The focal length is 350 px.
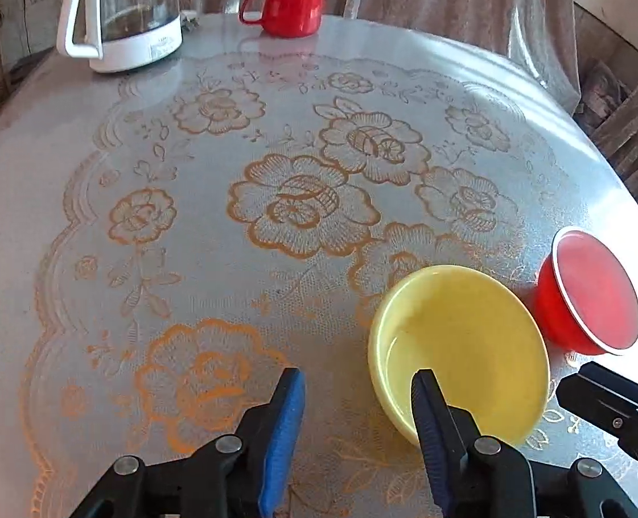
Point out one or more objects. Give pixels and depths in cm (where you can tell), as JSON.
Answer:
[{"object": "glass kettle", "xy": [124, 12]}, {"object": "yellow bowl", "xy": [469, 339], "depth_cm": 21.2}, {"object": "red bowl", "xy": [591, 296], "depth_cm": 24.3}, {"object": "table", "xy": [76, 287], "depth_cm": 20.2}, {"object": "red mug", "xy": [289, 6], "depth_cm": 40.5}]

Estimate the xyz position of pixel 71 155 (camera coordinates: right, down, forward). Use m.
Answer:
(-0.244, -0.105, 0.269)

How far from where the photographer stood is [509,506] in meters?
0.048

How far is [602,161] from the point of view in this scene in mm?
445

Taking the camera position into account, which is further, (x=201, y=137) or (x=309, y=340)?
(x=201, y=137)

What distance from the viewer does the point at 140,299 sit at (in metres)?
0.206

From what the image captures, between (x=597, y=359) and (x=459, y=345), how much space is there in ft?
0.514

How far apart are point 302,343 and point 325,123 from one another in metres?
0.226

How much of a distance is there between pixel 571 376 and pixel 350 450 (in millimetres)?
126

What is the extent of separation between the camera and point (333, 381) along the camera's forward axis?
19.7 centimetres

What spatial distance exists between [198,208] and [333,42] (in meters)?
0.371

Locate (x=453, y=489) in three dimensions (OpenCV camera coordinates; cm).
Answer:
(2.8, 5.0, 6.0)

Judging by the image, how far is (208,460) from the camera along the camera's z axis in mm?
68

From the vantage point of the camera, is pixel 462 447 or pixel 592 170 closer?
pixel 462 447

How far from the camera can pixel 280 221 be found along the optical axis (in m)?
0.256

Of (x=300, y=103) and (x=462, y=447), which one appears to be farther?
(x=300, y=103)

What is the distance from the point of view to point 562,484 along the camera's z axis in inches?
2.15

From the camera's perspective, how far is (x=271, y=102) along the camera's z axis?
341mm
